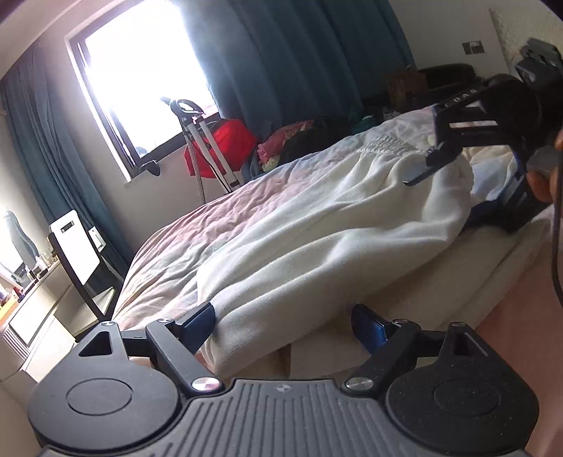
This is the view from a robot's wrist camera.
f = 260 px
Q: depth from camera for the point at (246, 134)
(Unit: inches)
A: 51.3 in.
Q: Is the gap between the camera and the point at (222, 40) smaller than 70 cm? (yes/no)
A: No.
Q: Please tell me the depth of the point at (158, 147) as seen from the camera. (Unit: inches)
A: 61.7 in.
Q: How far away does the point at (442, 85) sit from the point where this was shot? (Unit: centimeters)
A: 132.1 cm.
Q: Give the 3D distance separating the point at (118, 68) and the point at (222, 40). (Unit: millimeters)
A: 818 mm.
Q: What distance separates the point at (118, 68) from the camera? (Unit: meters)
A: 1.286 m.
